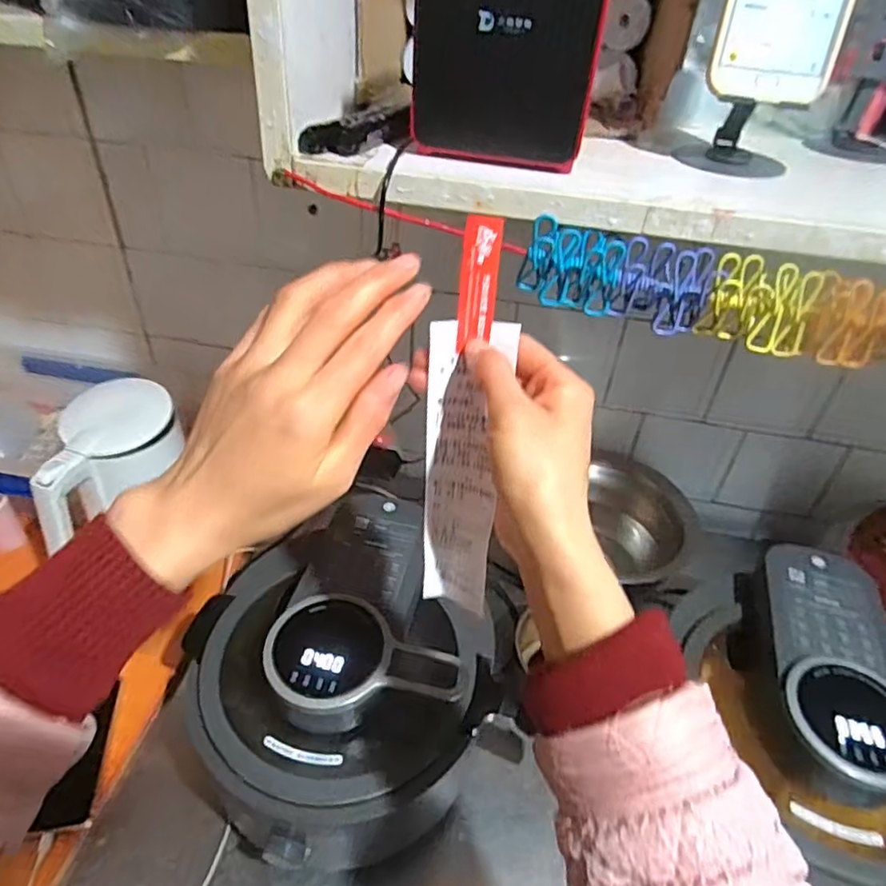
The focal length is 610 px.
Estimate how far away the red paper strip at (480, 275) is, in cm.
34.6
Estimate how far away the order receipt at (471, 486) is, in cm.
37.3
